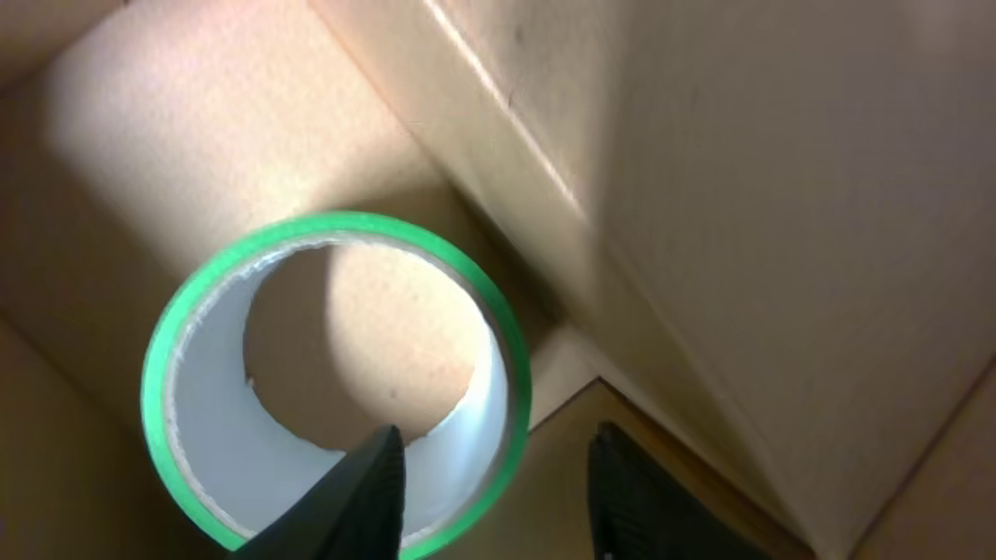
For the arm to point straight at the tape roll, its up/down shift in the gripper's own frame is 3 centimeters down.
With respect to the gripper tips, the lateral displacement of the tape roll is 7 centimeters to the left.
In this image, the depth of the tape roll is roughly 13 centimeters.
